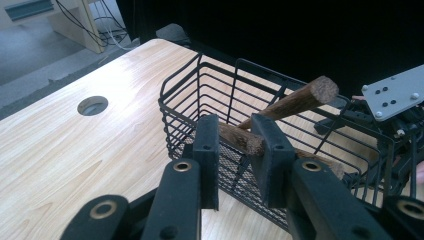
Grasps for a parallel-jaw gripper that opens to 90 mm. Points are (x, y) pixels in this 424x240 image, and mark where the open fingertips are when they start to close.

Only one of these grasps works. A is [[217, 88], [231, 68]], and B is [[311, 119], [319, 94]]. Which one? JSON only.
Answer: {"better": "A", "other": "misses"}

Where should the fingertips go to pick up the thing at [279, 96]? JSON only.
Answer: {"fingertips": [[225, 91], [242, 74]]}

